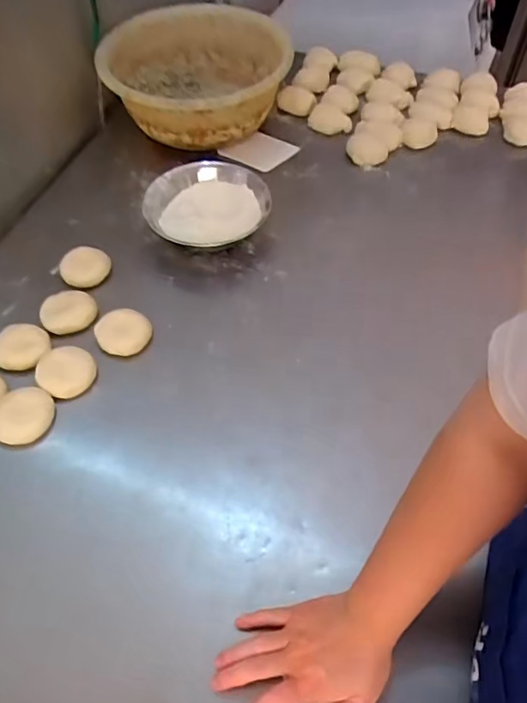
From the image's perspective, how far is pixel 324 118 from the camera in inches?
41.13

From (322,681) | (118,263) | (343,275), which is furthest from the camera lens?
(343,275)

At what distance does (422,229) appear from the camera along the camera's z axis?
992 millimetres

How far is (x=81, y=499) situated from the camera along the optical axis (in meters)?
0.620

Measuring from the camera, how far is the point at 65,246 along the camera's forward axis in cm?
88.1

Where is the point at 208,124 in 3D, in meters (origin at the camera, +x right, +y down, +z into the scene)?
(-0.091, -0.374, 0.930)

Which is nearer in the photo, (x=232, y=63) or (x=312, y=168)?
(x=312, y=168)

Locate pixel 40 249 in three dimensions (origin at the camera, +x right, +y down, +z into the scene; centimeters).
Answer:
(-35.1, -15.9, 87.7)

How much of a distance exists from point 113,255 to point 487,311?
0.743m

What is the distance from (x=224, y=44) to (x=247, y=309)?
1.921ft

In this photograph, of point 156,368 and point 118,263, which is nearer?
point 156,368

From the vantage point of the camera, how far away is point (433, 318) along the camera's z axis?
1.116 meters

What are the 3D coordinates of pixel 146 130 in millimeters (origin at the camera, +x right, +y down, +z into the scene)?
(-209, -392, 1005)

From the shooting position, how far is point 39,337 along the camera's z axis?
2.381 feet

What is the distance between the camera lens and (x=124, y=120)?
104.7cm

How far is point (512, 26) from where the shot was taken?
1.724m

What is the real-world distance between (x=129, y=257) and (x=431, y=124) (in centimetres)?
61.1

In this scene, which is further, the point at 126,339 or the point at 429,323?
the point at 429,323

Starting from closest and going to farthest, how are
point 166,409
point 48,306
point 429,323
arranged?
point 166,409
point 48,306
point 429,323

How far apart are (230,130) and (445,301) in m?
0.528

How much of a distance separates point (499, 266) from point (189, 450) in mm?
769

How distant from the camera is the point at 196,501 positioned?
2.011 ft

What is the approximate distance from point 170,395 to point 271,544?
24.2 centimetres
